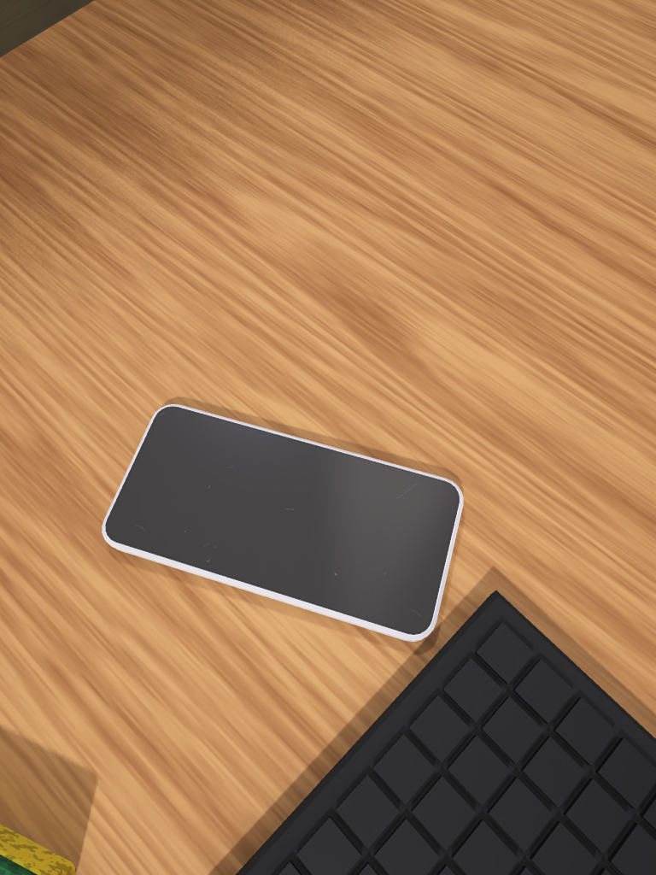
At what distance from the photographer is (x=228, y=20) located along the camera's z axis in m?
0.42

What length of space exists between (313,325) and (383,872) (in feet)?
0.78

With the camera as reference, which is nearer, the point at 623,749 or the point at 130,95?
the point at 623,749

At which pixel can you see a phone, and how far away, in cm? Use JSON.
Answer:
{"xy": [289, 520], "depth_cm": 27.0}

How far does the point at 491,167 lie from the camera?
1.194ft

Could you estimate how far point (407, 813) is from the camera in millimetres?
219

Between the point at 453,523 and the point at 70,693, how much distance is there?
17.4 cm

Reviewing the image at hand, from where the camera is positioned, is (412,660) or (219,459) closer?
(412,660)

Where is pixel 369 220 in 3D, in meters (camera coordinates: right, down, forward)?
(0.024, -0.124, 0.349)

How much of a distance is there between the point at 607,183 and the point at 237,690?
33.8 centimetres

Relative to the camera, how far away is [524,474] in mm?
285

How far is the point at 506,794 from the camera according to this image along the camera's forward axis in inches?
8.60

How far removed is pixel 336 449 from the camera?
0.28 m

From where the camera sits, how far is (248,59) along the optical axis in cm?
40.8

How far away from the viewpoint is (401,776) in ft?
0.73

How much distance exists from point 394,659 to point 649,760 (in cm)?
9.8

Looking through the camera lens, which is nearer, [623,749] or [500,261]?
[623,749]

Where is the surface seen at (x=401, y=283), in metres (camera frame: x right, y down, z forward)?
(0.039, -0.083, 0.331)
